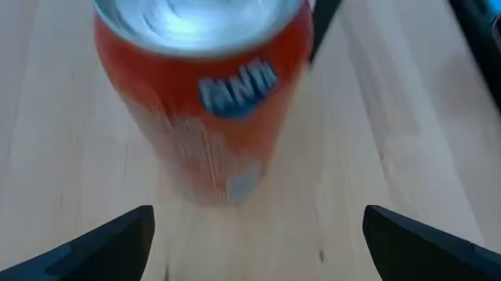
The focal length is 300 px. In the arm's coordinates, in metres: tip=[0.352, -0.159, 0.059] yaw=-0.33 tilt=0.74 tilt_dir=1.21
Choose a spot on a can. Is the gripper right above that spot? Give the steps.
Can: at (206, 90)
Going straight down, the gripper lands at: (243, 244)
Error right in the picture ≈ -0.016 m
Error up in the picture ≈ 0.022 m
Picture right, in the arm's axes = (cos(yaw), sin(yaw)) = (cos(-0.33), sin(-0.33)) = (0.946, -0.324)
Picture up, in the arm's axes = (-sin(yaw), cos(yaw)) = (0.324, 0.946)
Move = error right × picture right + error up × picture up = -0.016 × (0.946, -0.324) + 0.022 × (0.324, 0.946) = (-0.008, 0.026) m
New position = tip + move = (0.352, -0.159) + (-0.008, 0.026) = (0.344, -0.133) m
Distance to move = √((-0.008)² + 0.026²) = 0.027 m
Lined up (within 0.02 m)? 0.027 ≥ 0.02, so no
